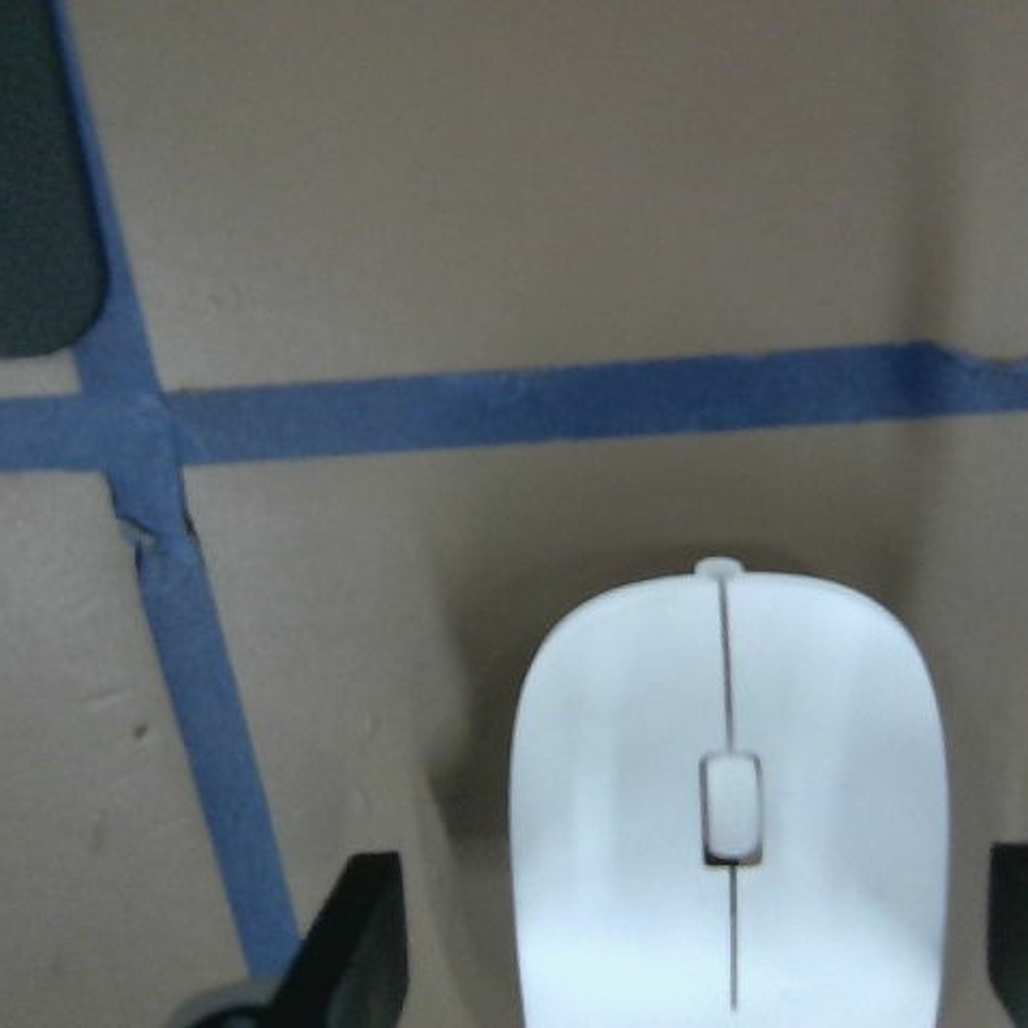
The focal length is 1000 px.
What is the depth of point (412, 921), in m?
0.161
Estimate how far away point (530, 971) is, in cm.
13.2
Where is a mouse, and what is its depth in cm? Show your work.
Location: (729, 804)
Edge pixels: (510, 792), (947, 792)
Apparent size = 947 − 510 = 437 px
Physical size ≈ 5.6 cm
Depth = focal length × physical size / apparent size = 1000 × 5.6 / 437 = 12.8 cm
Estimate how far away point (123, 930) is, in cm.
16.2
